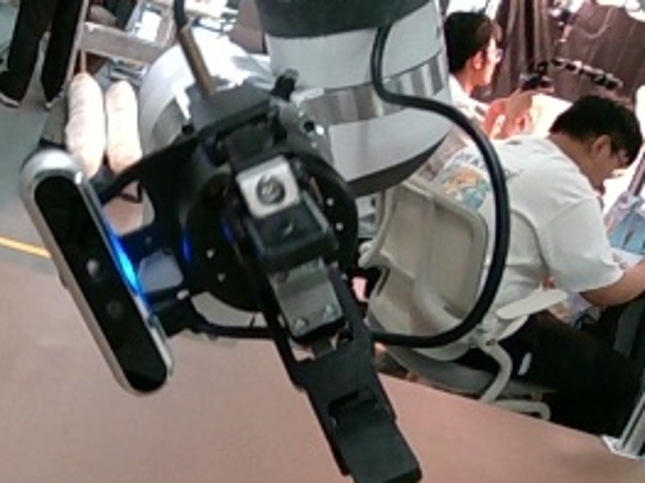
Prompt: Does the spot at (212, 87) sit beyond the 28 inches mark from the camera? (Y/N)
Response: N

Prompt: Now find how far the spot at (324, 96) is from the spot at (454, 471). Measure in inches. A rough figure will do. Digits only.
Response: 35

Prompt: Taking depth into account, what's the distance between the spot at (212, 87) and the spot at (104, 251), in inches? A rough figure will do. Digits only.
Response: 4

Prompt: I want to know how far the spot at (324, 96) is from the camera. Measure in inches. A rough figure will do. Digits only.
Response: 20

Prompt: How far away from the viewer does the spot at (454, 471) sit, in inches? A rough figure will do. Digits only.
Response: 51

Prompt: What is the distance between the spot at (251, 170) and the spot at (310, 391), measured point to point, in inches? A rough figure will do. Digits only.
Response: 4

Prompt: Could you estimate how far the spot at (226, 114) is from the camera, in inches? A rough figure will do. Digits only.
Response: 16

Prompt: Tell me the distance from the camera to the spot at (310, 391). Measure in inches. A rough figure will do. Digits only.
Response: 16

